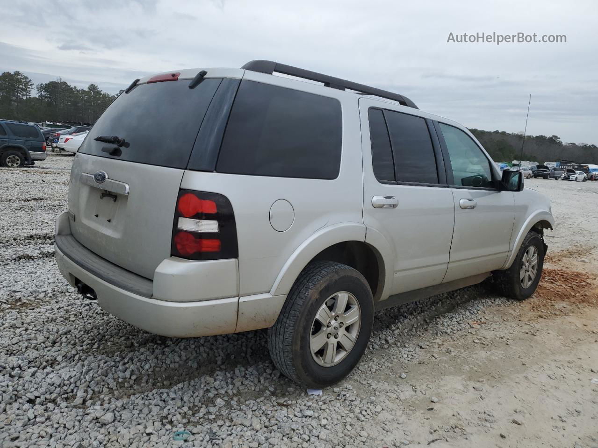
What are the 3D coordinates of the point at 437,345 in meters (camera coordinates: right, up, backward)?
(1.16, -1.02, -3.67)

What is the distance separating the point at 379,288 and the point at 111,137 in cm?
209

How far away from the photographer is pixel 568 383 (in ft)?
10.3

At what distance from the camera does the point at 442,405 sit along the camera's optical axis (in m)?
2.77

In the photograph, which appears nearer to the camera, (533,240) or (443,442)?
(443,442)

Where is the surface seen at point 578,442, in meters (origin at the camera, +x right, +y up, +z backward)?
(1.59, -1.24, -2.49)

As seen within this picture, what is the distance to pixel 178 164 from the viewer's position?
2313 millimetres

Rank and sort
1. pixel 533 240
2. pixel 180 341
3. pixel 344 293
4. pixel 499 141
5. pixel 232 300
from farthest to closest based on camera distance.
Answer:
pixel 499 141
pixel 533 240
pixel 180 341
pixel 344 293
pixel 232 300

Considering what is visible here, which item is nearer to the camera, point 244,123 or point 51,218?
point 244,123

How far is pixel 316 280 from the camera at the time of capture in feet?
8.61

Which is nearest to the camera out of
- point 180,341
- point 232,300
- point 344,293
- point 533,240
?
point 232,300

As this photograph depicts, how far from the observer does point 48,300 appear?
12.9 ft

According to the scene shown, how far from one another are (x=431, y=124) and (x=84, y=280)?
9.50 feet

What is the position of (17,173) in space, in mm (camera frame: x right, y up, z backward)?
(-9252, 1662, -14412)

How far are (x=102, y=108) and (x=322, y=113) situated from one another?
73.1 meters

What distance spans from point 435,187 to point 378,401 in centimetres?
170

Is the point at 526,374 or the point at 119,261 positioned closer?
the point at 119,261

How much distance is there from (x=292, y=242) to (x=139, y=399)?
130 centimetres

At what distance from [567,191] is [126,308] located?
31.4 metres

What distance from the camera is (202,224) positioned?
221 centimetres

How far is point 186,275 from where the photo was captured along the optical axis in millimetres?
2184

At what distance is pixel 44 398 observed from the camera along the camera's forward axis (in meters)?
2.54

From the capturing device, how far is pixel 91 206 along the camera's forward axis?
111 inches
